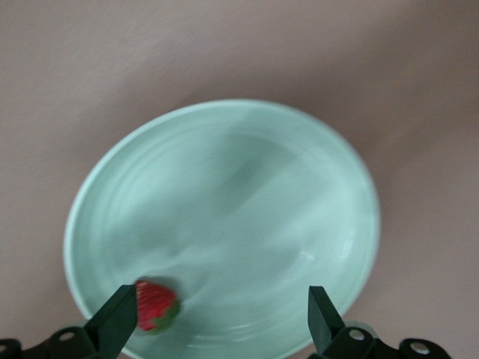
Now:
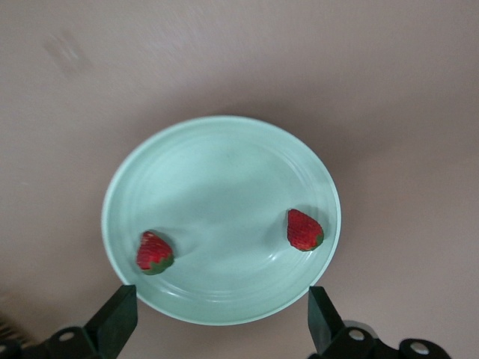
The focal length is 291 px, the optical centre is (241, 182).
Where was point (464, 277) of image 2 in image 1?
out of view
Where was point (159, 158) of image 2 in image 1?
[124, 186]
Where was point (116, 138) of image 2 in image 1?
[63, 176]
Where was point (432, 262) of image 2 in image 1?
out of view
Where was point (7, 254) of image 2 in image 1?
out of view
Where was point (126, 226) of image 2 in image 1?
[109, 281]
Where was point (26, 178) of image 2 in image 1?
out of view
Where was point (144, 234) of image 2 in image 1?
[135, 284]
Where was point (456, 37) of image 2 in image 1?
out of view
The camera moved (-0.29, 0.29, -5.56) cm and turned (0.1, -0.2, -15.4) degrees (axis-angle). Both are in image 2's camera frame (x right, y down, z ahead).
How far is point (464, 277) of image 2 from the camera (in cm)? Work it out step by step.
Same point in image 1: out of view, so can't triangulate
Depth ~ 32.0 cm
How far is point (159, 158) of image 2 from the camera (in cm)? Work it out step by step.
Same point in image 1: (124, 186)
Lens distortion: small
Without the rotation = (124, 186) rotated by (-0.1, 0.2, 15.4) degrees = (128, 155)
Disparity in x = 128 - 159 = -31 px
Pixels from centre = 128 - 241 = -113 px
Depth = (focal length * move right - pixels from centre * move ahead) / disparity = (291 * (-0.29) - (-113) * (-5.56)) / (-31) = (-84.39 - 628.28) / (-31) = -712.67 / (-31) = 23.0 cm
